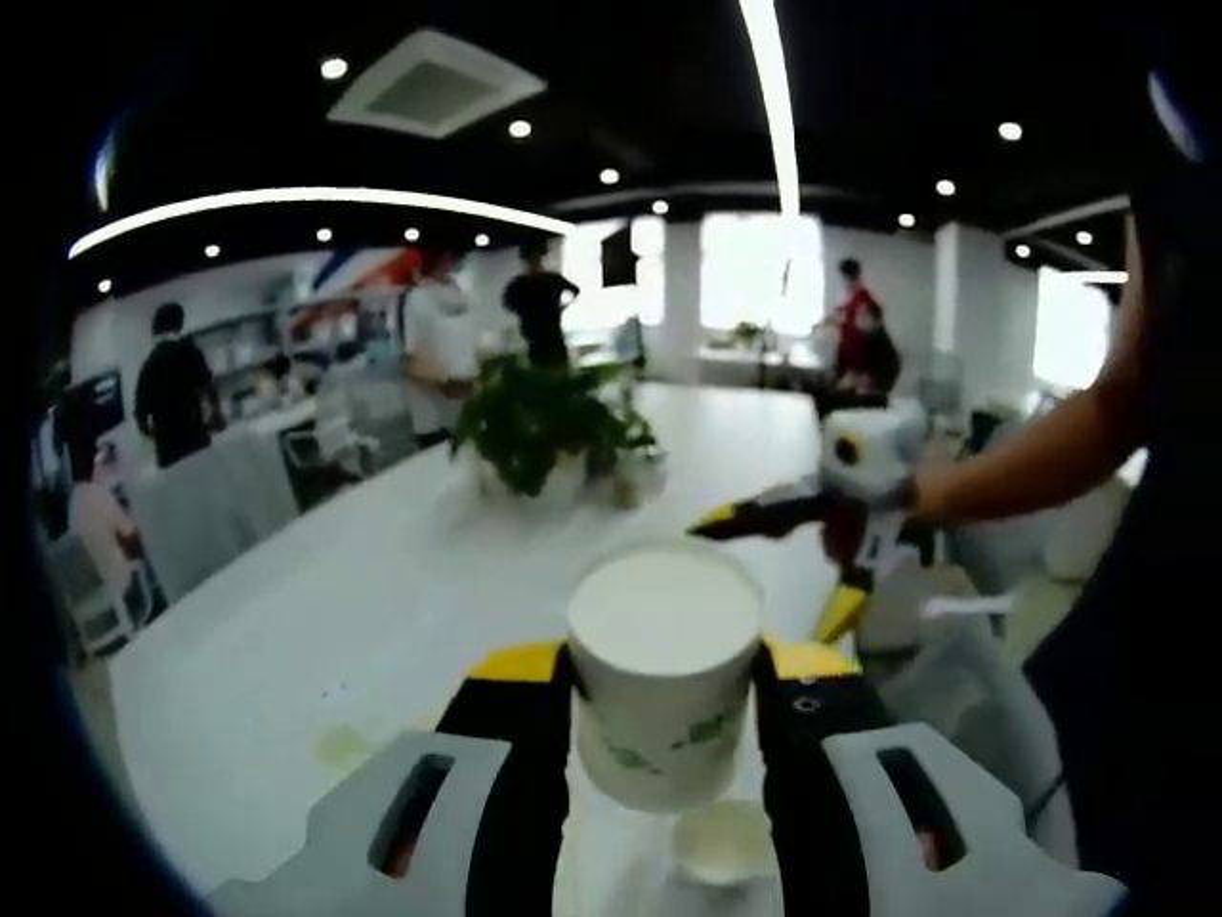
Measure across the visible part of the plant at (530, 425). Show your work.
True span ~ 39.3 cm
Edges: (459, 419), (653, 438)
Span in the image = sqrt((653 - 459)**2 + (438 - 419)**2) = 195 px
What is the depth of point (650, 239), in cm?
490.5
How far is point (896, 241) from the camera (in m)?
3.790
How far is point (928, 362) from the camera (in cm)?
369.7
